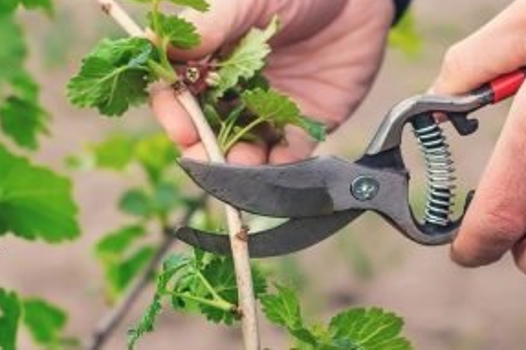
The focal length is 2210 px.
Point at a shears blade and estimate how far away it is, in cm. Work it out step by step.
Position in the image: (279, 185)
Edge pixels: (178, 164), (349, 191)
Size in the image = sqrt((349 - 178)^2 + (191 - 164)^2) = 173 px
True size ≈ 6.3 cm
Depth = focal length * true size / size in the image = 2210 * 6.3 / 173 = 80.5 cm
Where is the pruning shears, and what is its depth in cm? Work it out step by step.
Position in the image: (352, 180)
Edge pixels: (180, 239), (521, 85)
Size in the image = sqrt((521 - 180)^2 + (239 - 85)^2) = 374 px
True size ≈ 13.8 cm
Depth = focal length * true size / size in the image = 2210 * 13.8 / 374 = 81.5 cm
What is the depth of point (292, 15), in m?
0.903
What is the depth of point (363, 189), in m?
0.815
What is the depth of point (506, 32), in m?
0.792
